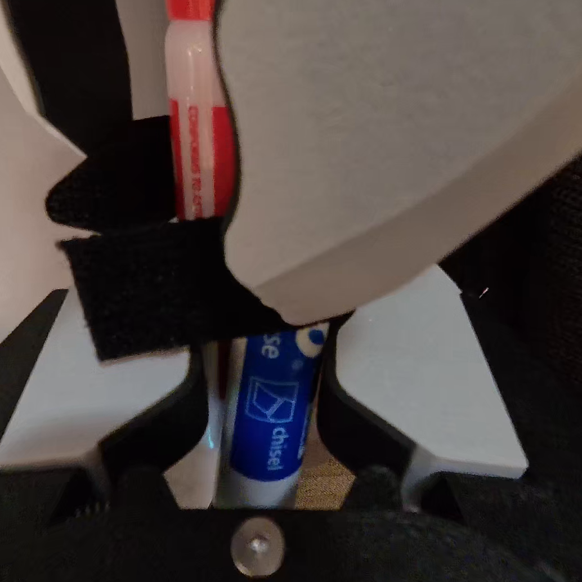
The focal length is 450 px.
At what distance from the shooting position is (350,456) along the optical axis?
3.07 inches

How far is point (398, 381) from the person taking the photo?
0.254 ft

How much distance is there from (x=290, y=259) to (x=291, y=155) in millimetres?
12

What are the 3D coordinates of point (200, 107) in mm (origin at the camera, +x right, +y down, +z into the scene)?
(-14, -29, 68)

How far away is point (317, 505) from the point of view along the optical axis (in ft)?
1.299

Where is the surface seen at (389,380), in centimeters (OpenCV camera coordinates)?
(1.6, 1.4, 7.8)

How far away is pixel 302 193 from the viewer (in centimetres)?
3.7

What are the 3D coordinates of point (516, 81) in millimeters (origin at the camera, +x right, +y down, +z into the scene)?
(14, -13, 27)

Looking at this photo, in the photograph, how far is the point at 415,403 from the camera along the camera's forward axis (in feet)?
0.244

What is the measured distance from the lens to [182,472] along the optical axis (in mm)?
204

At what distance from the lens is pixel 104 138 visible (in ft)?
0.236

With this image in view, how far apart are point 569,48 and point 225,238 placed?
0.115 feet

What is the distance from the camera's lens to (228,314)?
0.069 metres

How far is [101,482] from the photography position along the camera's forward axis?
6.7 cm
